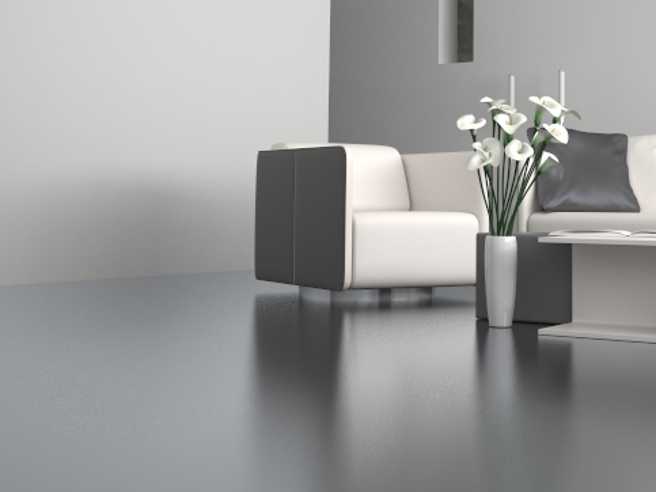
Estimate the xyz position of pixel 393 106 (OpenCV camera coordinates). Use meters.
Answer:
(0.51, -1.10, 9.37)

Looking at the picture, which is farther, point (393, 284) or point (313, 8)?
point (313, 8)

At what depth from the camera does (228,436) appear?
2250 millimetres

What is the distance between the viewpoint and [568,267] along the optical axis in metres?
4.22

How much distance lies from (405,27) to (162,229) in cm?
332

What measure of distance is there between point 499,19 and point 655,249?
16.7ft

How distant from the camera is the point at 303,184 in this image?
17.5 ft

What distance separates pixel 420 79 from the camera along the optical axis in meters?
9.21

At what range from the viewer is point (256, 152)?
7425mm

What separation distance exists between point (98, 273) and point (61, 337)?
2.69m

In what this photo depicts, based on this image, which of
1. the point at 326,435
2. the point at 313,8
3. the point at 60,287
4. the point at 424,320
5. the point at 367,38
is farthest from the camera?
the point at 367,38

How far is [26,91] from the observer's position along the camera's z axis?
6010mm

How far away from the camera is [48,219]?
6164 mm

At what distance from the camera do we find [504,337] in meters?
3.84

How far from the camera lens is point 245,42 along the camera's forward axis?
7.30 meters

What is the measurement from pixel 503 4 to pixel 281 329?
5.34 metres

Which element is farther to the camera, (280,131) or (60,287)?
(280,131)

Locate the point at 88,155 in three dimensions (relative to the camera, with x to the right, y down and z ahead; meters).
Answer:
(-1.25, -0.48, 6.36)

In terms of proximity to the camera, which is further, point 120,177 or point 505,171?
point 505,171

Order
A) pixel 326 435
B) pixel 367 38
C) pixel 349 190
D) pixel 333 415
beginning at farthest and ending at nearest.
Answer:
pixel 367 38
pixel 349 190
pixel 333 415
pixel 326 435

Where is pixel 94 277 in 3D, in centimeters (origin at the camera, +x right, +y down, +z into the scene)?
(-122, 16, 643)

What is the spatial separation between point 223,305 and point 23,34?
197 cm

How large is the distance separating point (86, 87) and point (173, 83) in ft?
2.12
